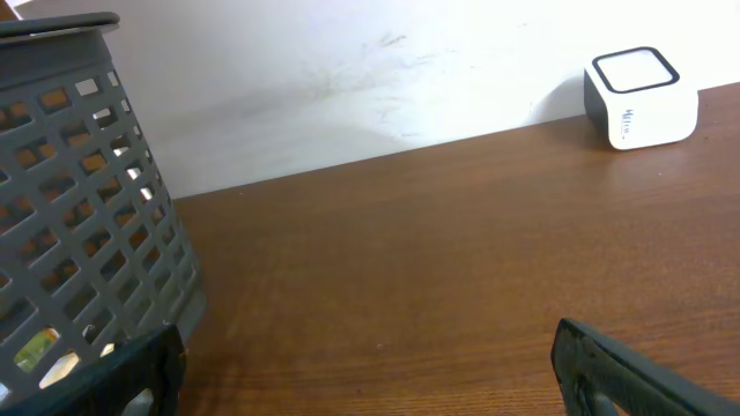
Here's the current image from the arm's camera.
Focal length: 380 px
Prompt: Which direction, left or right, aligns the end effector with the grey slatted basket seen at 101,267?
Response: Aligning the TCP with the grey slatted basket seen at 101,267 requires a shift to the left.

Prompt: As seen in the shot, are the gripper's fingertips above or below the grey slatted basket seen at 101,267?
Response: The gripper's fingertips appear below the grey slatted basket seen at 101,267 in the shot.

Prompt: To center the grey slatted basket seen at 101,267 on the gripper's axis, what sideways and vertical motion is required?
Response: To center the grey slatted basket seen at 101,267 on the tool axis, the gripper moves 194 mm to the left and 83 mm down.

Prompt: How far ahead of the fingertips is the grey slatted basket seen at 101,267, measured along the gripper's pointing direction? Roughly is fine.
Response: Ignoring sideways offset, the grey slatted basket seen at 101,267 is ahead of the fingertips along the approach axis by 151 mm.

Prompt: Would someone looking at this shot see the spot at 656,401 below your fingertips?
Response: Yes.

